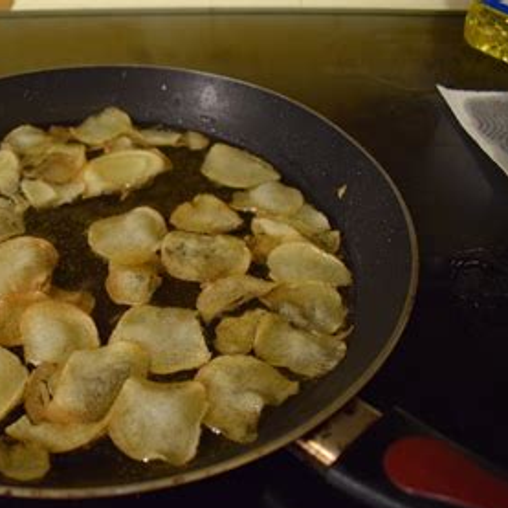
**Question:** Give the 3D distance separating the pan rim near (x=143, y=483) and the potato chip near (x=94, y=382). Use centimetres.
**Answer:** 7.9 cm

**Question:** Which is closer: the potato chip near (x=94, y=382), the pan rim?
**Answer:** the pan rim

